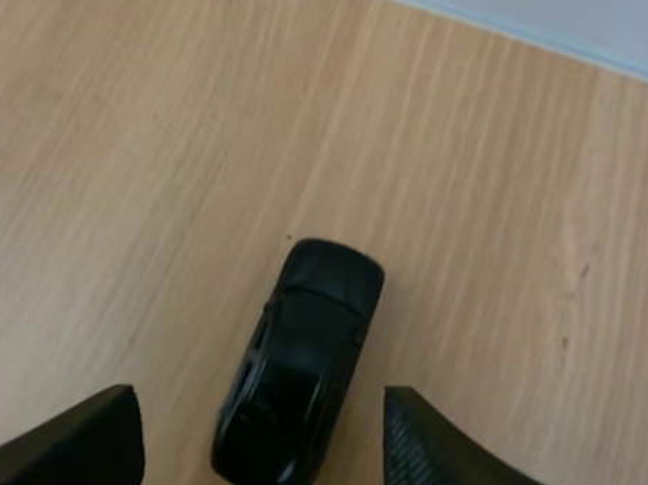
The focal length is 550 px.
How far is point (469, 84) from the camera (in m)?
0.178
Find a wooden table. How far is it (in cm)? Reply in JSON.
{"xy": [39, 131], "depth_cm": 17.2}
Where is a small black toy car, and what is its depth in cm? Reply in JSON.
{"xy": [299, 369], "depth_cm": 13.3}
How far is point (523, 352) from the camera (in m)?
0.154
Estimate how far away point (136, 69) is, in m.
0.179
